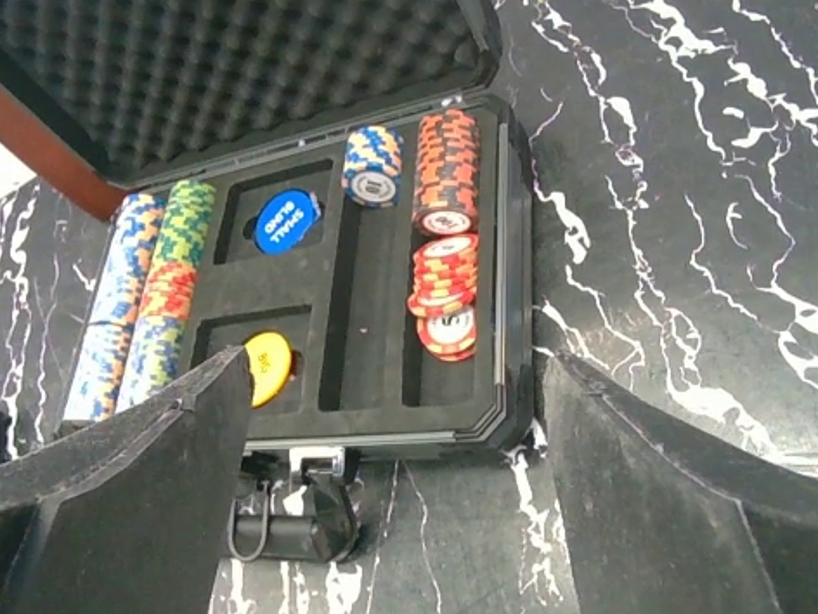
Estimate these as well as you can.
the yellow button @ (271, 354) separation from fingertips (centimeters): 28.5
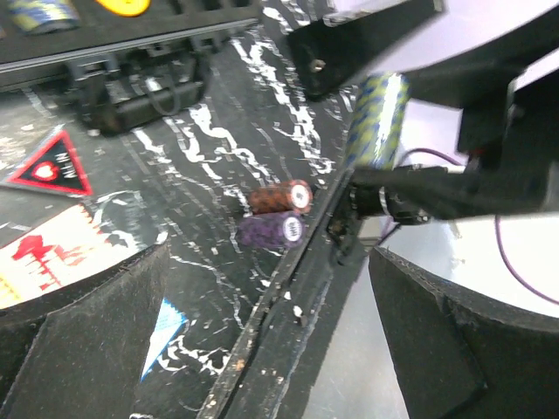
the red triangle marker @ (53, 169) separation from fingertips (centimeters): 21.5
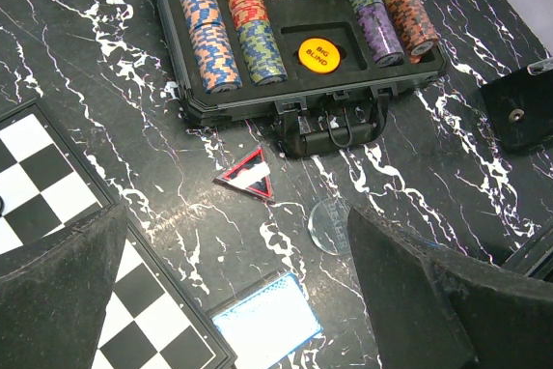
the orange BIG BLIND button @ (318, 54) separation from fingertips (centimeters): 34.0
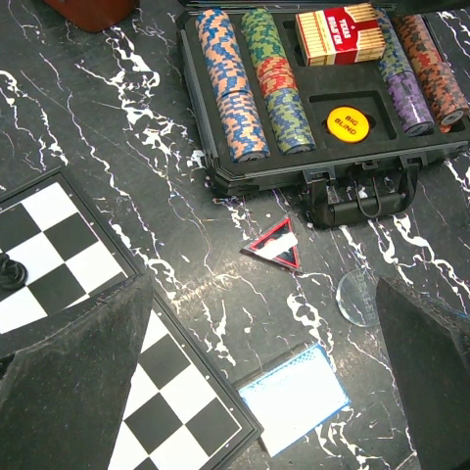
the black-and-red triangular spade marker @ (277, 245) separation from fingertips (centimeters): 26.4
